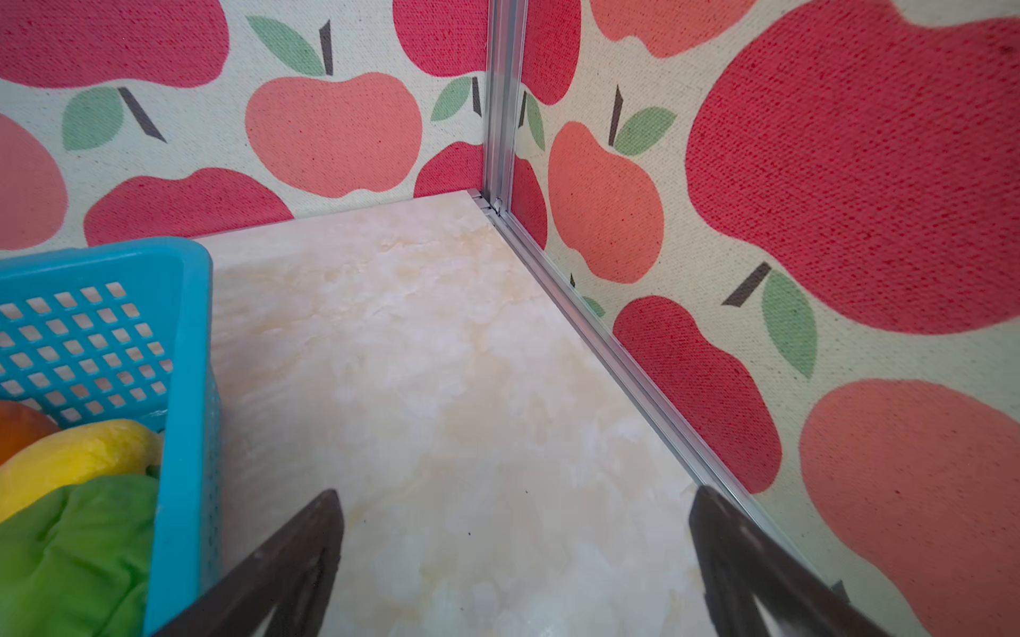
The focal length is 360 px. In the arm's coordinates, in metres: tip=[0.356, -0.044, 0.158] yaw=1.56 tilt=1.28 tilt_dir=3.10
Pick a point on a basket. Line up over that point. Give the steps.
Basket: at (182, 386)
Spot straight below the gripper: (489, 610)
Error right in the picture ~ -0.139 m
Error up in the picture ~ 0.057 m
Picture right, in the arm's axes = (cos(yaw), sin(yaw)) = (cos(1.56), sin(1.56)) = (0.011, 1.000)
Picture up, in the arm's axes = (-sin(yaw), cos(yaw)) = (-1.000, 0.011)
Move = error right * picture right + error up * picture up = -0.139 * (0.011, 1.000) + 0.057 * (-1.000, 0.011) = (-0.059, -0.138) m
Target = tip + move = (0.356, -0.044) + (-0.059, -0.138) = (0.297, -0.182) m
Length of the move = sqrt((-0.059)**2 + (-0.138)**2) = 0.150 m
Lined up to begin with (within 0.02 m)? 0.150 >= 0.02, so no
